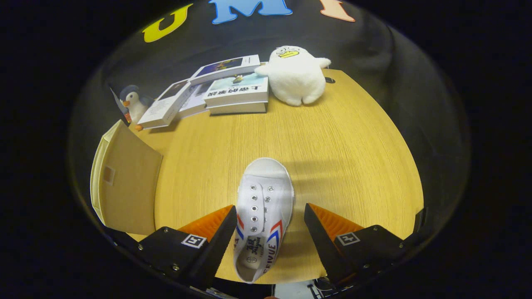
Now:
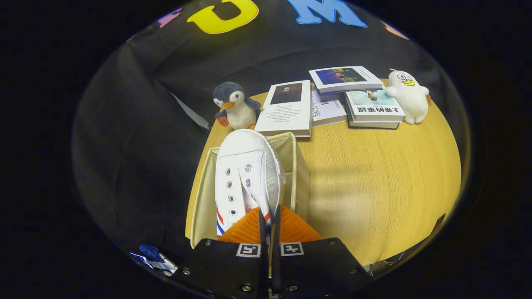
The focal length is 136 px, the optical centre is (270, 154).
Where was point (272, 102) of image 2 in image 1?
[160, 98]
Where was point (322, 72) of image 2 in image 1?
[210, 66]
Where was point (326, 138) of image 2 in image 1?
[187, 127]
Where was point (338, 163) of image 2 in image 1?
[183, 151]
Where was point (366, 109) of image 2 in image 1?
[218, 92]
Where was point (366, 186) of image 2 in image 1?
[201, 176]
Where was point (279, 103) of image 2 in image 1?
[163, 99]
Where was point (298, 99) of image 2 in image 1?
[176, 93]
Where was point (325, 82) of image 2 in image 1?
[199, 74]
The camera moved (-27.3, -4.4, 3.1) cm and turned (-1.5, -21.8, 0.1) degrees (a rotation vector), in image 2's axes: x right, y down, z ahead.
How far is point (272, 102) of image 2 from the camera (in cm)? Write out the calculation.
In image 1: (160, 98)
Lens distortion: too large to triangulate
Depth ≈ 45.0 cm
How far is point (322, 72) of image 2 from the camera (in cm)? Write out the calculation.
In image 1: (210, 66)
Lens distortion: too large to triangulate
Depth ≈ 39.4 cm
